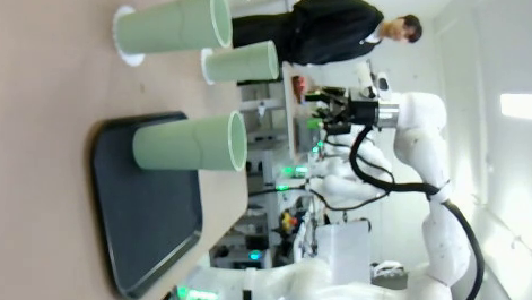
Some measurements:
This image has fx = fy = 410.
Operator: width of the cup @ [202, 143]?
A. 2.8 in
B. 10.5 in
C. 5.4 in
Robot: A
